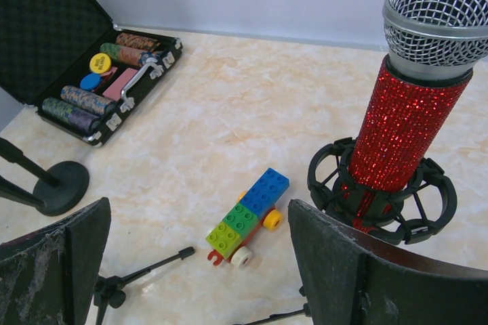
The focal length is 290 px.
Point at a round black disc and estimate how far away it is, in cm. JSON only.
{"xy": [62, 196], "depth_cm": 51.1}
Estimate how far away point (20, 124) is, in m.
0.691
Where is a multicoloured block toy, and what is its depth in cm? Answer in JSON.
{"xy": [253, 213], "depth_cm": 36.3}
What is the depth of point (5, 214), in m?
0.542
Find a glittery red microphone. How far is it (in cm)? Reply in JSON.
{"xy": [439, 30], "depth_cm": 11.4}
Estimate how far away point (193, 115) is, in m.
0.551
